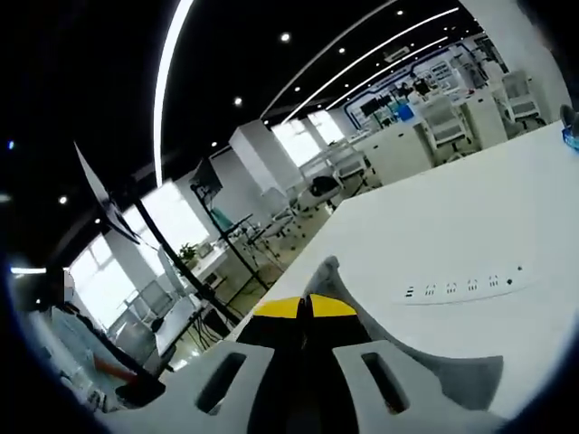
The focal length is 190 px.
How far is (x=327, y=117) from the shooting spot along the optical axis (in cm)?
539.3

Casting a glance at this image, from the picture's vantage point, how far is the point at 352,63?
3588 millimetres

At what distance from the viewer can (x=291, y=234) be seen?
3498 mm

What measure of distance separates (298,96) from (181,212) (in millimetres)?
4303

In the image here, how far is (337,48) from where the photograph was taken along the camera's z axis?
302.9cm

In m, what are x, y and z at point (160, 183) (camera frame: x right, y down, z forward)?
(-3.183, -0.625, 3.518)

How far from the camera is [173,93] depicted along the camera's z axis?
1.948 meters

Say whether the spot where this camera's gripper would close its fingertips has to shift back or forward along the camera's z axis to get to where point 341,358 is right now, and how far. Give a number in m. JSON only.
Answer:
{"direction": "back", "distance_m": 0.074}

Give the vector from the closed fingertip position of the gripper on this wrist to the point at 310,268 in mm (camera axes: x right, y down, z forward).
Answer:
(27, 139, 496)

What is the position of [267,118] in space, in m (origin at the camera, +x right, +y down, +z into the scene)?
(-0.905, -2.590, 4.934)

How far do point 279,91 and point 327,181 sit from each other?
272.5 cm

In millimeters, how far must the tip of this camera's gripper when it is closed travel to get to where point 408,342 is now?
237

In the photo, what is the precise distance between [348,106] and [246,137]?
345.7cm

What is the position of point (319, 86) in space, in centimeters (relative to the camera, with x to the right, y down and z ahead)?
(56.0, -340.1, 443.5)

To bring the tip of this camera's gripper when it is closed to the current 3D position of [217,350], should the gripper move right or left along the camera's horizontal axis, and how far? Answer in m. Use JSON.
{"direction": "left", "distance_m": 0.041}

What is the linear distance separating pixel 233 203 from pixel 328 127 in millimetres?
3528

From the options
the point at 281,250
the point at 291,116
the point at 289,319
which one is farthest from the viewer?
the point at 291,116

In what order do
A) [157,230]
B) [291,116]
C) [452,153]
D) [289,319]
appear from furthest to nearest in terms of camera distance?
[291,116], [452,153], [157,230], [289,319]

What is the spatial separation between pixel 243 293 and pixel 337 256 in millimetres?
2536

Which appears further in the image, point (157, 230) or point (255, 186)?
point (255, 186)

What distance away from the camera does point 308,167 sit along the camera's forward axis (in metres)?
2.919

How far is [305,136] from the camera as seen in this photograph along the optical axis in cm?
534.8

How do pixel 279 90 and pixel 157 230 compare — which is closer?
pixel 157 230

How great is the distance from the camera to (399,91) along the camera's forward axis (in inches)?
166.34

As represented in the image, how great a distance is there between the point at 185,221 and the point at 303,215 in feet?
9.060

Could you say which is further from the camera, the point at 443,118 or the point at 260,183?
the point at 260,183

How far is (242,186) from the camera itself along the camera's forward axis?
476.7 centimetres
